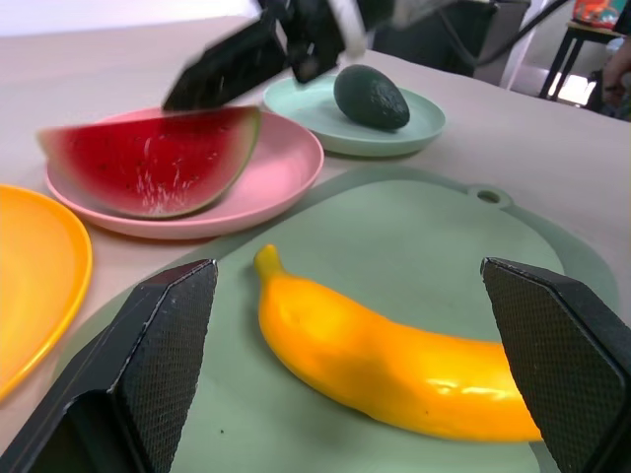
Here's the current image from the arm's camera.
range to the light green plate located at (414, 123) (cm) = 42.4
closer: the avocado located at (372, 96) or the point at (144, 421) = point at (144, 421)
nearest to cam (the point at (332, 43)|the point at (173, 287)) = point at (173, 287)
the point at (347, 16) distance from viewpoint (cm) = 22.2
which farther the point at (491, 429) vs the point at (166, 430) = point at (491, 429)
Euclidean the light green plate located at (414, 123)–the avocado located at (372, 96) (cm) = 6.2
